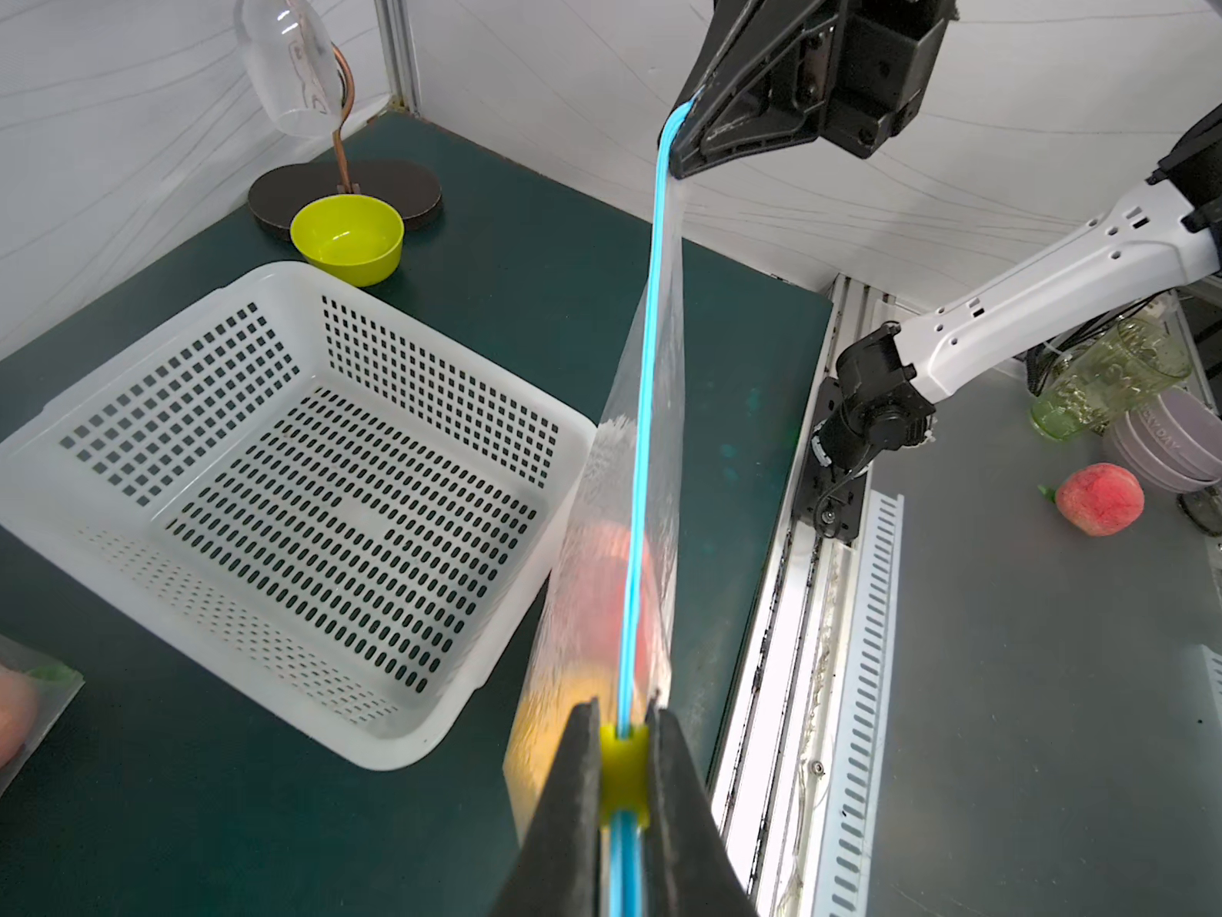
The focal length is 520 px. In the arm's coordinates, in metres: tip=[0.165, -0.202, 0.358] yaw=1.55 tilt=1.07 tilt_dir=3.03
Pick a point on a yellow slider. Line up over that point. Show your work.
Yellow slider: pixel (622, 771)
Spot straight below the gripper: (632, 739)
Offset right in the image ≈ -0.003 m
Offset up in the image ≈ -0.005 m
Image right, in the arm's axes = (cos(yaw), sin(yaw)) = (cos(1.55), sin(1.55)) = (0.021, 1.000)
Image up, in the arm's axes = (-sin(yaw), cos(yaw)) = (-1.000, 0.021)
Move = offset right * image right + offset up * image up = -0.003 * (0.021, 1.000) + (-0.005) * (-1.000, 0.021) = (0.005, -0.003) m
New position = tip + move = (0.165, -0.202) + (0.005, -0.003) = (0.170, -0.205) m
Length of the move = sqrt(0.005^2 + (-0.003)^2) = 0.006 m
Already lined up (within 0.02 m)? 0.006 < 0.02, so yes
